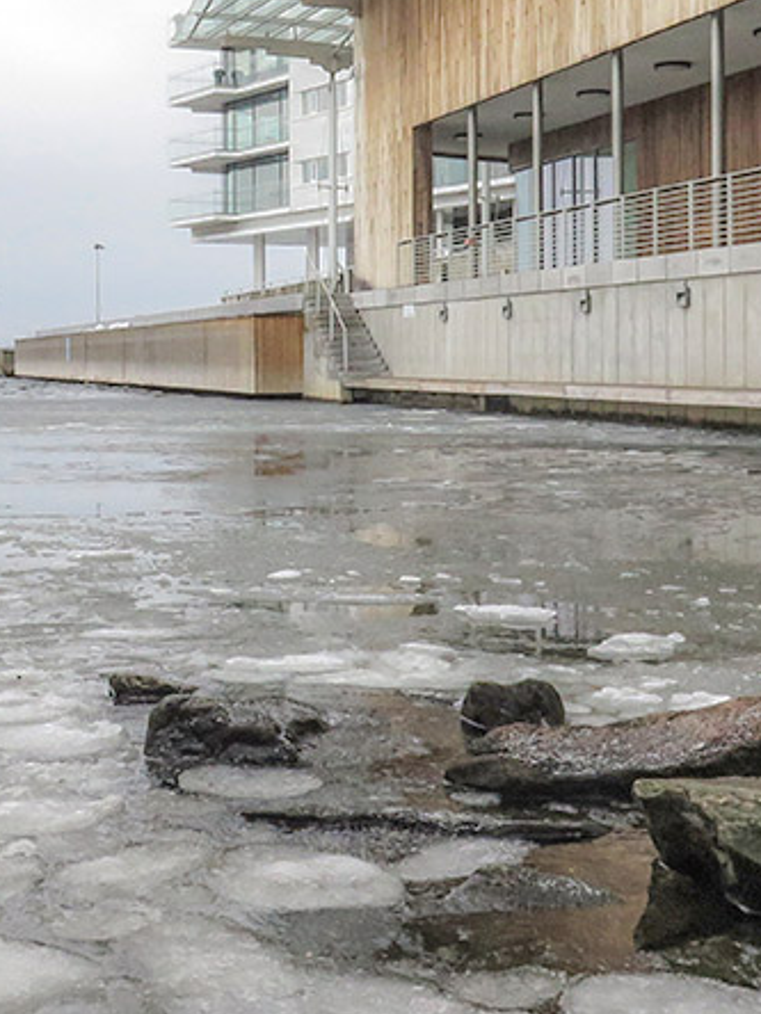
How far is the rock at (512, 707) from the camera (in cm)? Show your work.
Endpoints: (458, 711), (563, 699)
Actual span ≈ 32.1 cm
Apparent span = √((563 − 458)² + (711 − 699)²) = 106 px
Focal length ≈ 1410 px
Distance from the camera = focal length × actual span ÷ apparent span = 1410 × 32.1 ÷ 106 = 427.0 cm
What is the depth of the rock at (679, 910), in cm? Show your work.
Endpoints: (641, 913), (739, 913)
Actual span ≈ 19.9 cm
Apparent span = 739 − 641 = 98 px
Distance from the camera = focal length × actual span ÷ apparent span = 1410 × 19.9 ÷ 98 = 286.3 cm
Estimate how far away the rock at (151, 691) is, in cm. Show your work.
Endpoints: (107, 691), (198, 689)
Actual span ≈ 30.2 cm
Apparent span = √((198 − 107)² + (691 − 689)²) = 91 px
Distance from the camera = focal length × actual span ÷ apparent span = 1410 × 30.2 ÷ 91 = 467.9 cm
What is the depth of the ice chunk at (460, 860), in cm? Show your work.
Endpoints: (399, 877), (527, 845)
Actual span ≈ 30.4 cm
Apparent span = √((527 − 399)² + (877 − 845)²) = 132 px
Distance from the camera = focal length × actual span ÷ apparent span = 1410 × 30.4 ÷ 132 = 324.7 cm
